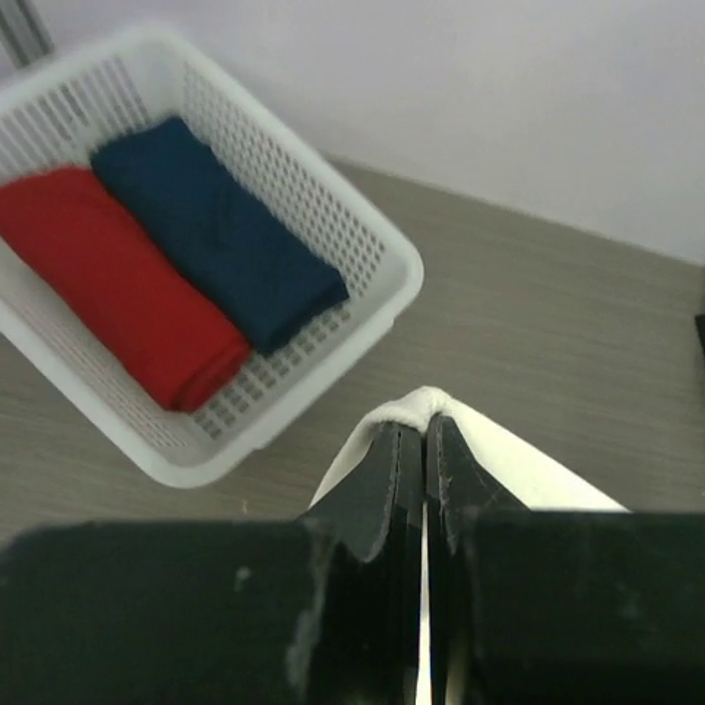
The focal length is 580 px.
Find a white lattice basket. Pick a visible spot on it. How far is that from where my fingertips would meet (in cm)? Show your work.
Where the fingertips would meet: pixel (421, 426), depth: about 14.9 cm
White lattice basket: pixel (107, 88), depth: about 49.6 cm
Ahead = object depth - fingertip depth = 49.6 - 14.9 = 34.7 cm
Right of the fingertips: about -28.1 cm
Down from the fingertips: about -25.0 cm
Straight-line distance = sqrt(ahead^2 + right^2 + down^2) = sqrt(34.7^2 + (-28.1)^2 + (-25.0)^2) = 51.2 cm
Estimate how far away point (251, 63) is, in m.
0.52
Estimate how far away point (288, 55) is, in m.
0.50
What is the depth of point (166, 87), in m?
0.52
